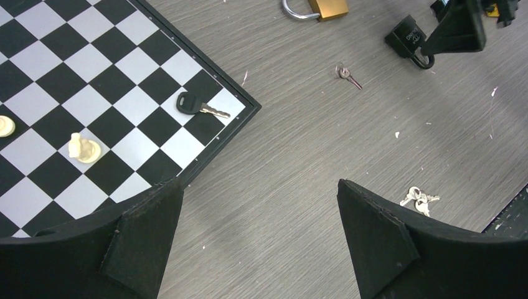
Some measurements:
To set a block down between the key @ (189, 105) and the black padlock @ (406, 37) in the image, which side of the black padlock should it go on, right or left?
Left
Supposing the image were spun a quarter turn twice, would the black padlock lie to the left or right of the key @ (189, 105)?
Left
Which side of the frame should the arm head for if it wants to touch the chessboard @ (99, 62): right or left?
Left
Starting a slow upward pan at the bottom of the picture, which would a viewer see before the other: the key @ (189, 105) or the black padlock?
The key
